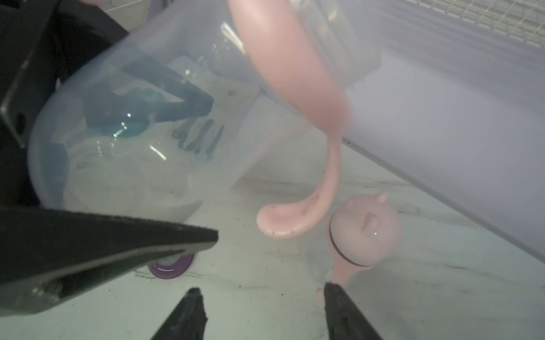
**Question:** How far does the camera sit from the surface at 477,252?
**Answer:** Around 44.8 centimetres.

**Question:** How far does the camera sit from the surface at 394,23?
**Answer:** Around 39.1 centimetres.

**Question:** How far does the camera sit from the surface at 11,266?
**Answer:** Around 5.8 centimetres.

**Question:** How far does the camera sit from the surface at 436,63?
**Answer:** Around 39.3 centimetres.

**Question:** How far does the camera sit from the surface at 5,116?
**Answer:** Around 6.3 centimetres.

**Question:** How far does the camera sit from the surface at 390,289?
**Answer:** Around 38.6 centimetres.

